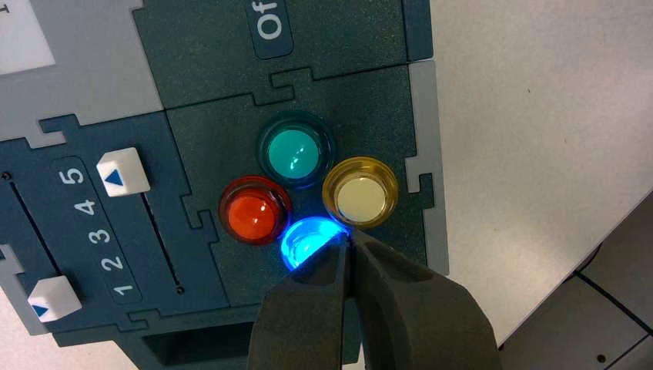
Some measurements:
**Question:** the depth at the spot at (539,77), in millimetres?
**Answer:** 215 mm

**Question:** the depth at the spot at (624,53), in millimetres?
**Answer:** 209 mm

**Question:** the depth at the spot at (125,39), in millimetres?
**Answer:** 129 mm

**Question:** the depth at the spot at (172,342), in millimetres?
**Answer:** 197 mm

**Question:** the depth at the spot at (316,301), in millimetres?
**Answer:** 78 mm

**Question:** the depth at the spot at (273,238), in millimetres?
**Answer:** 151 mm

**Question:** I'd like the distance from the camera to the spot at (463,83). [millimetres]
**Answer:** 216 mm

